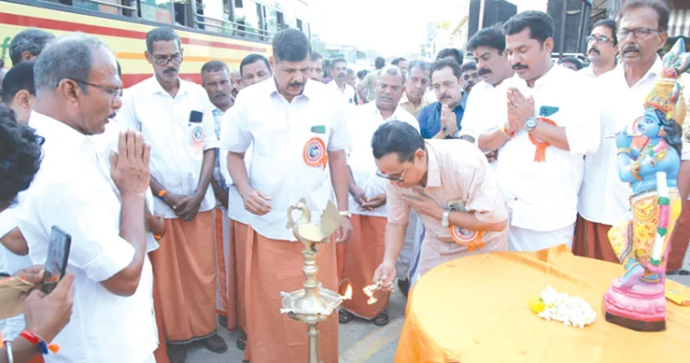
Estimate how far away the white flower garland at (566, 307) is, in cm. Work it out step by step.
Opposite edges: (539, 298), (596, 314)
Real span ≈ 21.2 cm
Span in the image = √((596 − 539)² + (314 − 298)²) = 59 px
Focal length ≈ 450 px
Depth = focal length × real span / span in the image = 450 × 21.2 / 59 = 161.7 cm
